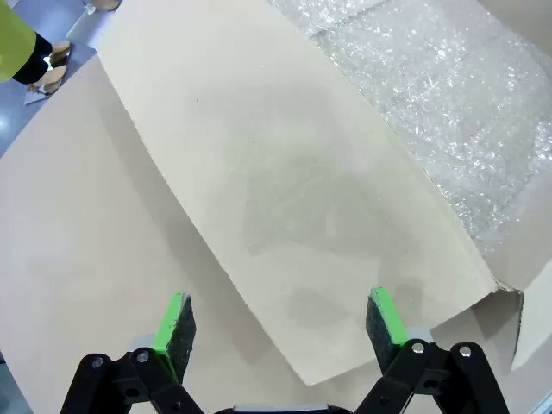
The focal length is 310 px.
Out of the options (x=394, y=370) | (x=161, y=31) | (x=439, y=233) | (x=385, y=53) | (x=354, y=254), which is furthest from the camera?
(x=385, y=53)

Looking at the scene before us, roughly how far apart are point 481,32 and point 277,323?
0.320m

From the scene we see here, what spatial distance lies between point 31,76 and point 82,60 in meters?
0.290

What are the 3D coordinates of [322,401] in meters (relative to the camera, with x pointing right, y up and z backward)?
(0.039, -0.157, -0.225)

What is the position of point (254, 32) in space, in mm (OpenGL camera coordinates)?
(-12, 105, -163)

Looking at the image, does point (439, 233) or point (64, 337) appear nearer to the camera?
point (439, 233)

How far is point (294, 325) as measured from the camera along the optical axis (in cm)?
17.9

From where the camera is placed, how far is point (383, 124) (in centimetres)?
14.2

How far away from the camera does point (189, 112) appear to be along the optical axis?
19.0 cm

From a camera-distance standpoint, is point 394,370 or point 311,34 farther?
point 311,34

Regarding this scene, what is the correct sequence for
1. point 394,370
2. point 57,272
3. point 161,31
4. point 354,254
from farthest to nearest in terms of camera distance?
point 57,272 → point 161,31 → point 354,254 → point 394,370

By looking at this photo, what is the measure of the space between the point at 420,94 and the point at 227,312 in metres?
0.234

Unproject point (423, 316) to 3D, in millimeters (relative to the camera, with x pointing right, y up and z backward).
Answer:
(77, -55, -144)

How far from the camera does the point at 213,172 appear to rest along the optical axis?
0.188m

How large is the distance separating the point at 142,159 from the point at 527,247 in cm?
30.1

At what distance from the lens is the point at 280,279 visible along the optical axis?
0.586 ft

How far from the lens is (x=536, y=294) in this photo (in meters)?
0.119

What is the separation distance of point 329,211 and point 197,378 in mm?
190

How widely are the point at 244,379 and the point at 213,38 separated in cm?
25.7

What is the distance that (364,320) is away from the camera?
159 mm

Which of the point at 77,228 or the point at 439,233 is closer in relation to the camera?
the point at 439,233

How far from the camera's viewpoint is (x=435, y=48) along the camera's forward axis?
0.226 metres

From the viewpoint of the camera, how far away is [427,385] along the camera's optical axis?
0.295 ft
